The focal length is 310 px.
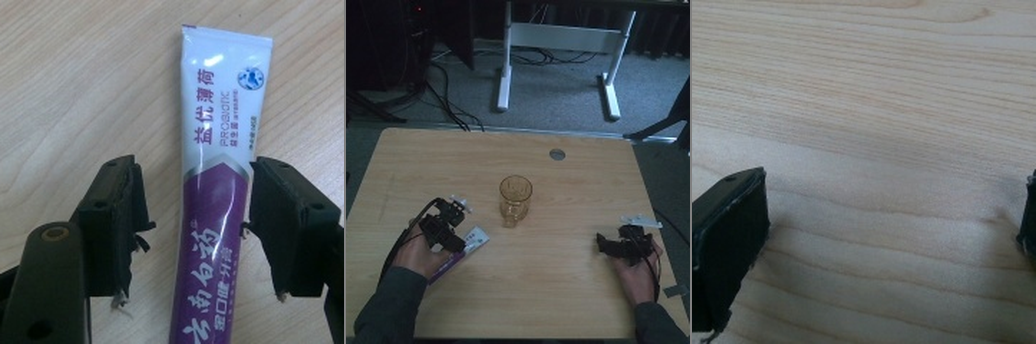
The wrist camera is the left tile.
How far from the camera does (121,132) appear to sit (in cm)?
16.6

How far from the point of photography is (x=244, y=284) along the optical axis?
0.533ft

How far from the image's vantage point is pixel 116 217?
77 millimetres

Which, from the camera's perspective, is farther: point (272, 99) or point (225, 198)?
point (272, 99)

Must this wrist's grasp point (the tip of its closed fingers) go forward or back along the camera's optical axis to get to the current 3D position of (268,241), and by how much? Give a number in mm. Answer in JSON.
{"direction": "back", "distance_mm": 21}

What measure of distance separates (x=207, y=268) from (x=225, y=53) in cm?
10.3

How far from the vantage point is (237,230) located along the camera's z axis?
0.142m

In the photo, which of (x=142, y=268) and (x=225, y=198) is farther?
(x=142, y=268)

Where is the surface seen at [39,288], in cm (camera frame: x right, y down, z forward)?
(-2.4, 2.1, 5.6)

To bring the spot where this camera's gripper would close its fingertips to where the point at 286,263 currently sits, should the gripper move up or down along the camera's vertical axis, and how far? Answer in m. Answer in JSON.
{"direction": "down", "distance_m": 0.021}

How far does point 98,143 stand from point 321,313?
146 mm

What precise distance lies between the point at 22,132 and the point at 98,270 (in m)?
0.121

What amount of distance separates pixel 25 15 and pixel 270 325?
0.213 metres

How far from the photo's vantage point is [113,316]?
0.546 feet

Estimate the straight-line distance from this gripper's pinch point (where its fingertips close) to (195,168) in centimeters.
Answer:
3.3

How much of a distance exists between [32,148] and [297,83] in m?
0.145

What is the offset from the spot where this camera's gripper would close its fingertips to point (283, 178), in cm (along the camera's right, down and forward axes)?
(2.3, 0.0, -2.4)

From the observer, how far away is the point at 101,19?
0.167 meters

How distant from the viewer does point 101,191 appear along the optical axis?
0.084m

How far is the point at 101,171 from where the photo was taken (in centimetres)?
9.8

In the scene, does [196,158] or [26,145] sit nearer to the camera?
[196,158]

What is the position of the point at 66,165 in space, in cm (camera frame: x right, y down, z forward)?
(-5.7, -0.3, 16.8)

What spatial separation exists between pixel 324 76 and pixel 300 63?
0.55 inches

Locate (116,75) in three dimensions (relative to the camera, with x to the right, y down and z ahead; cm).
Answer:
(-3.0, -5.2, 16.7)

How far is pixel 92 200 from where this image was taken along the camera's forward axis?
0.261 ft
